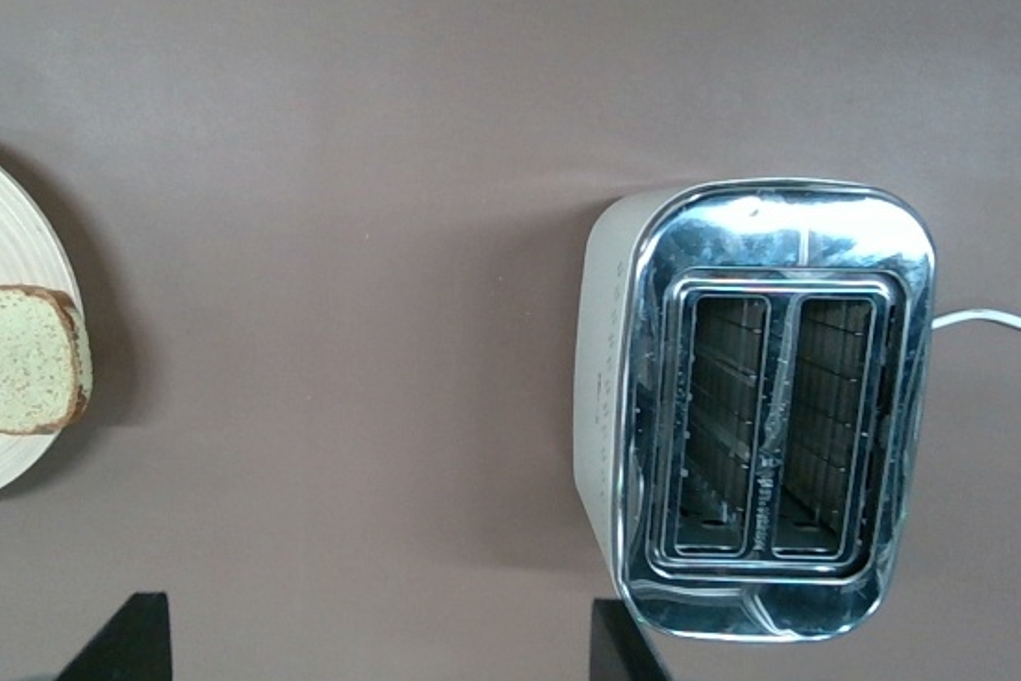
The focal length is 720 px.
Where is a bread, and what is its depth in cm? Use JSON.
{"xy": [8, 359], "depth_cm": 52.6}
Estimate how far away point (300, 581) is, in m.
0.594
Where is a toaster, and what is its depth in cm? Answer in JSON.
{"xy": [755, 313], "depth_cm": 36.9}
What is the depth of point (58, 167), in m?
0.544
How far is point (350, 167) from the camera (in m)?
0.531
